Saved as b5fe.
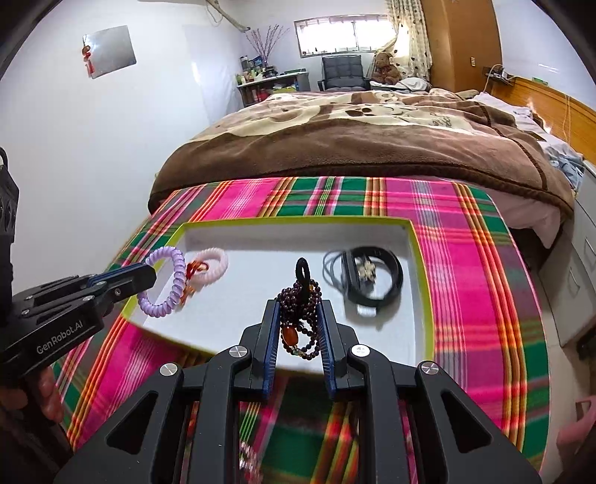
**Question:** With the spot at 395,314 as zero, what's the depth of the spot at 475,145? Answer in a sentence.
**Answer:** Subtracting the depth of the spot at 395,314 from that of the spot at 475,145 gives 0.339 meters.

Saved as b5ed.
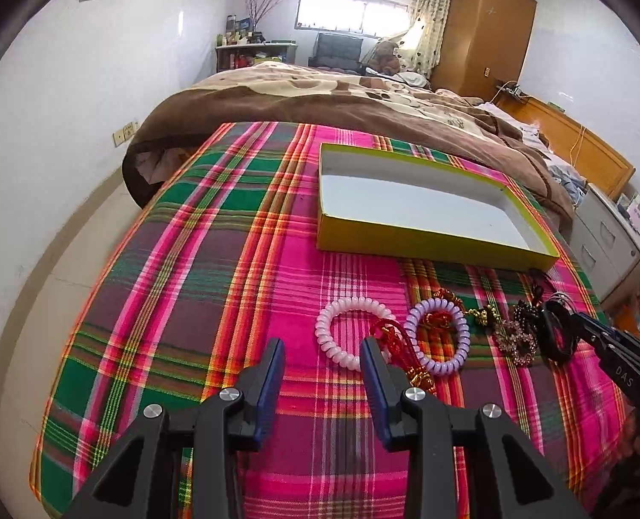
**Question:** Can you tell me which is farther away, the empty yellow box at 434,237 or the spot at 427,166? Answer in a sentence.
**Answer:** Comparing how far the empty yellow box at 434,237 and the spot at 427,166 are from the camera, the farther is the spot at 427,166.

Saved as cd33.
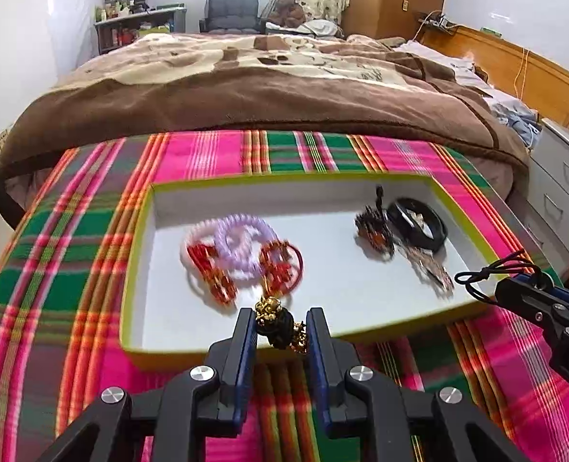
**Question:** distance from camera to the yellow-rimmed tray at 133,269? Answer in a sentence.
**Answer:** From the look of it, the yellow-rimmed tray at 133,269 is 0.171 meters from the camera.

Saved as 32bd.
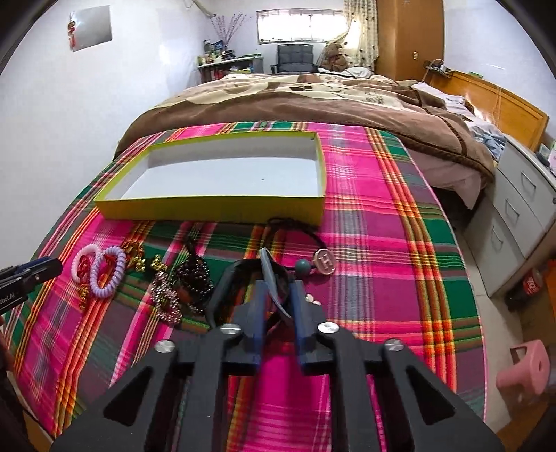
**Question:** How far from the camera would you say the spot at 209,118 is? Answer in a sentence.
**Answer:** Looking through the camera, the spot at 209,118 is about 0.678 meters away.

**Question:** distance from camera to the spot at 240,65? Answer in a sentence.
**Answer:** Along the camera's viewing axis, the spot at 240,65 is 2.036 meters out.

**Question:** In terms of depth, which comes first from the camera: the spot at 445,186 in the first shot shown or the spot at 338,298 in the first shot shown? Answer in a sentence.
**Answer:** Comparing how far the spot at 445,186 in the first shot shown and the spot at 338,298 in the first shot shown are from the camera, the nearer is the spot at 338,298 in the first shot shown.

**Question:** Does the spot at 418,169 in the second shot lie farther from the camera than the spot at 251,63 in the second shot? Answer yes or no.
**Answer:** No

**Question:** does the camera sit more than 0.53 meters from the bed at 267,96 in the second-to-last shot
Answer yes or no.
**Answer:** Yes

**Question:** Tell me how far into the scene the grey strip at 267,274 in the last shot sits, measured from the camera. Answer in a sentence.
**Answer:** The camera is separated from the grey strip at 267,274 in the last shot by 0.124 meters.

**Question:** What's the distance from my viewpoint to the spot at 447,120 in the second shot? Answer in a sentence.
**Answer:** Looking through the camera, the spot at 447,120 in the second shot is about 0.940 meters away.

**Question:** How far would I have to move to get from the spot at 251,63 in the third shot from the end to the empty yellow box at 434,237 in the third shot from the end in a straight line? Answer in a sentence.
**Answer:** distance from the spot at 251,63 in the third shot from the end to the empty yellow box at 434,237 in the third shot from the end is roughly 2.724 meters

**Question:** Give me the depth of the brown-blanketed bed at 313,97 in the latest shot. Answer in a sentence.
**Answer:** The distance between the lens and the brown-blanketed bed at 313,97 in the latest shot is 0.744 meters.

